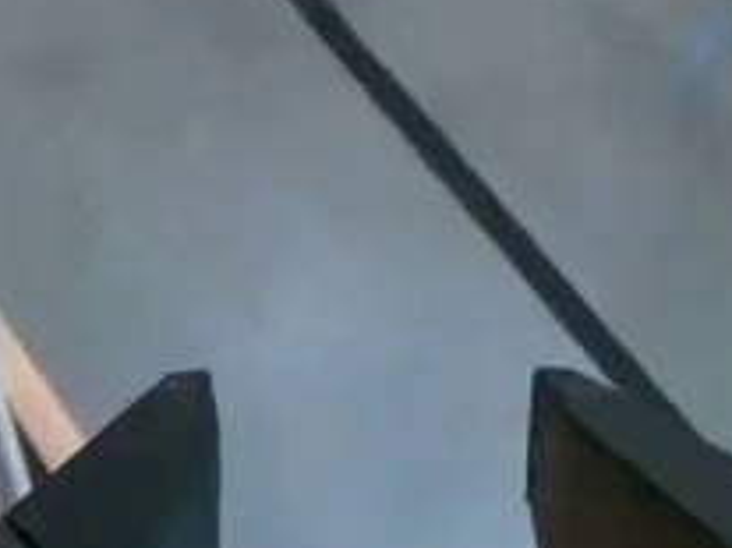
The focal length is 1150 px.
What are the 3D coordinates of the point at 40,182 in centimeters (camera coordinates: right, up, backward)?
(-40.8, 11.5, -140.5)

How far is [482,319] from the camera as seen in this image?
5.275 feet

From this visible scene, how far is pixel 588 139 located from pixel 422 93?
0.313 m

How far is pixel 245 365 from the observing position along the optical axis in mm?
1385

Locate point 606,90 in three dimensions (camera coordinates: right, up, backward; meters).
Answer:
(0.418, 0.326, -2.069)

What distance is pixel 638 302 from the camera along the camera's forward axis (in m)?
1.773

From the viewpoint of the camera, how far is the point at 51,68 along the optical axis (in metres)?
1.520

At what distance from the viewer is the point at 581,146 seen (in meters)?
1.940

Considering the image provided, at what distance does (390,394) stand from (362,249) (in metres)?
0.225

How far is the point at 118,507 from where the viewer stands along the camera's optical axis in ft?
0.247

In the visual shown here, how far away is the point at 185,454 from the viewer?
3.36 inches

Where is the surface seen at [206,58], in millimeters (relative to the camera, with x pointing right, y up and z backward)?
(-236, 315, -1661)

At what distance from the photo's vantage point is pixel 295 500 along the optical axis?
131.3 centimetres

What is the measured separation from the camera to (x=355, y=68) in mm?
1800

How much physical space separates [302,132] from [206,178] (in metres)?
0.193

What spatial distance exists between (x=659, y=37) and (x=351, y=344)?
3.634 ft

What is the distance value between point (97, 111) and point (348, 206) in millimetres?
370
